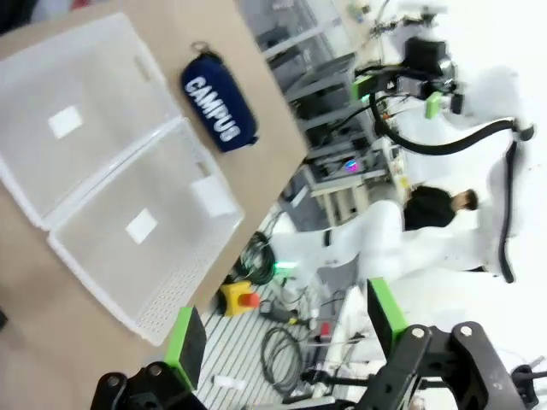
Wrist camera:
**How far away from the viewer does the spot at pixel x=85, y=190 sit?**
The range from the camera to the spot at pixel x=85, y=190 is 34.0cm.

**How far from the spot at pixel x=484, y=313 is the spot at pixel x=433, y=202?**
Measured in 3D, the distance from the spot at pixel x=433, y=202 to the spot at pixel x=484, y=313 is 95.1cm.

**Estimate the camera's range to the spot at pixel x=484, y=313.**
Along the camera's viewing axis, the spot at pixel x=484, y=313 is 182.4cm out.

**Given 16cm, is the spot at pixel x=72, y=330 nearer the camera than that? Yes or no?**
No

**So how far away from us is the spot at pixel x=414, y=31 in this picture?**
The picture puts the spot at pixel x=414, y=31 at a depth of 35.8cm.

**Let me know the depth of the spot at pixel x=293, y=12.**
The spot at pixel x=293, y=12 has a depth from the camera of 302.5cm.

